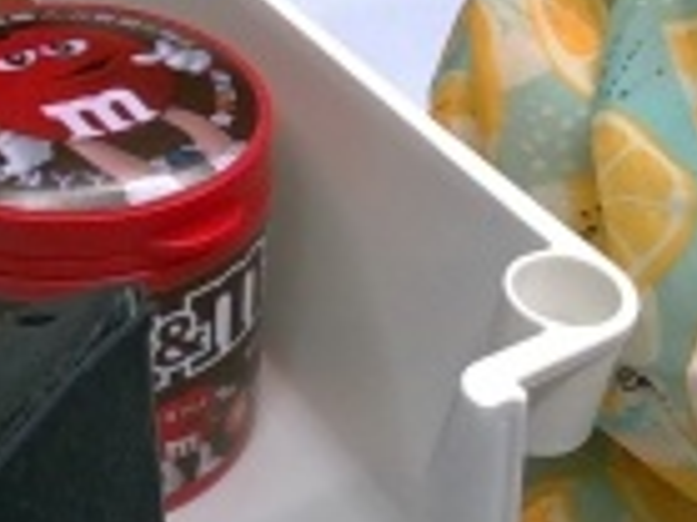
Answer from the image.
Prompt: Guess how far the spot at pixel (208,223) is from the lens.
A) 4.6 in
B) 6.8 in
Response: B

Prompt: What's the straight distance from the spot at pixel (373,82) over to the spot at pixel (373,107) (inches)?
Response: 0.2 in

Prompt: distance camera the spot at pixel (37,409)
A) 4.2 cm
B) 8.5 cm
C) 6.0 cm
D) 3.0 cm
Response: B

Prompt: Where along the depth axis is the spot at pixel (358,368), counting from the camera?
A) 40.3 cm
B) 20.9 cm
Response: B

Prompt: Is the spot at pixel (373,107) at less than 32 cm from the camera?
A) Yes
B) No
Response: A

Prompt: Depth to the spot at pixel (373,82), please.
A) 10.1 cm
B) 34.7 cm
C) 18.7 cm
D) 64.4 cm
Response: C

